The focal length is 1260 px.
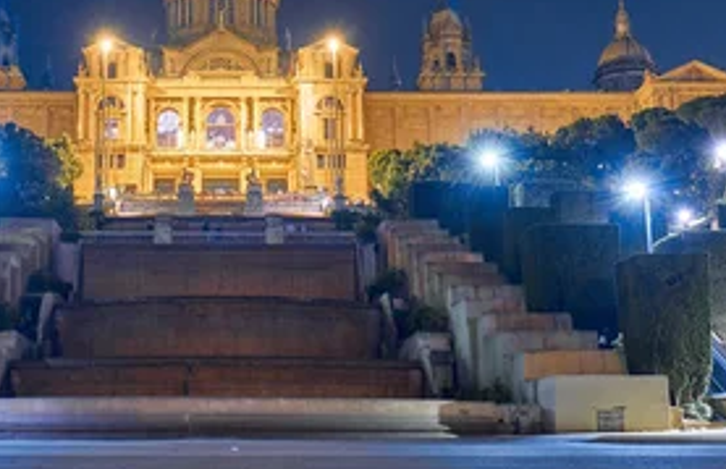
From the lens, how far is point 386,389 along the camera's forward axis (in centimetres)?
2172

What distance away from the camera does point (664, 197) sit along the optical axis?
63.8 metres

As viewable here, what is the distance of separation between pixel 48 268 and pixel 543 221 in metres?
11.9

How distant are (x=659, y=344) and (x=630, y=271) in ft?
3.80

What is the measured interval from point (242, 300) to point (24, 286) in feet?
15.7

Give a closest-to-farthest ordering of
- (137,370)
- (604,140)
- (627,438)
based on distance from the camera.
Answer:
(627,438) < (137,370) < (604,140)

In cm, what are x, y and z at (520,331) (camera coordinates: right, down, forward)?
(244, 152, 2018)

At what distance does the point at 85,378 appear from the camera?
67.9 ft

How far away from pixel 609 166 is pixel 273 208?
1927 centimetres

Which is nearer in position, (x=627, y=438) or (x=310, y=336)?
(x=627, y=438)

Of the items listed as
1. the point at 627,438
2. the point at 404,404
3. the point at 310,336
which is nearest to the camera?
the point at 627,438

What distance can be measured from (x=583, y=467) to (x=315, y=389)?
13.2 metres

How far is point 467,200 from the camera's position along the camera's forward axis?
100 ft

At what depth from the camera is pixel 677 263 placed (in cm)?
1960

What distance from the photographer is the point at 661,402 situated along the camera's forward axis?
1736cm

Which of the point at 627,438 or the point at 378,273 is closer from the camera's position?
the point at 627,438

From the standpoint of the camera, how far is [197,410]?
16832 mm

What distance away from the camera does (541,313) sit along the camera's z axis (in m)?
21.8

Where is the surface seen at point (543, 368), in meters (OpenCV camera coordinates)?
(2.56, 1.90, 18.41)

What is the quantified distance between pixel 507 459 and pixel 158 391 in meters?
12.6

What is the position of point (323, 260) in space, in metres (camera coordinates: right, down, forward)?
(-1.00, 0.66, 31.59)

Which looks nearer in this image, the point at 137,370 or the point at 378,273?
the point at 137,370

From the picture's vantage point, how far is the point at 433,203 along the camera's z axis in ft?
111
